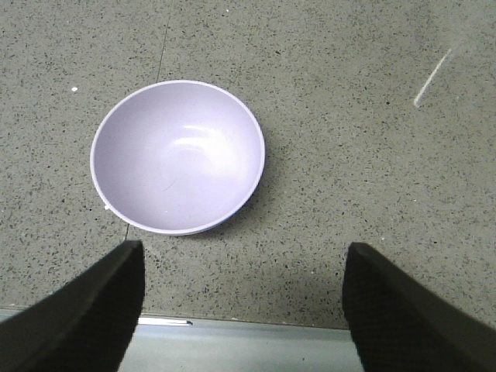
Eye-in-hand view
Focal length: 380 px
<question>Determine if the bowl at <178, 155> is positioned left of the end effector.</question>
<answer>yep</answer>
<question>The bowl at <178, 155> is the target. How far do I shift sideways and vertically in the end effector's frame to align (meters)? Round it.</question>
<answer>0.06 m to the left and 0.04 m down</answer>
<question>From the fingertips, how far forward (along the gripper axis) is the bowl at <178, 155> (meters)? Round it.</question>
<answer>0.23 m</answer>
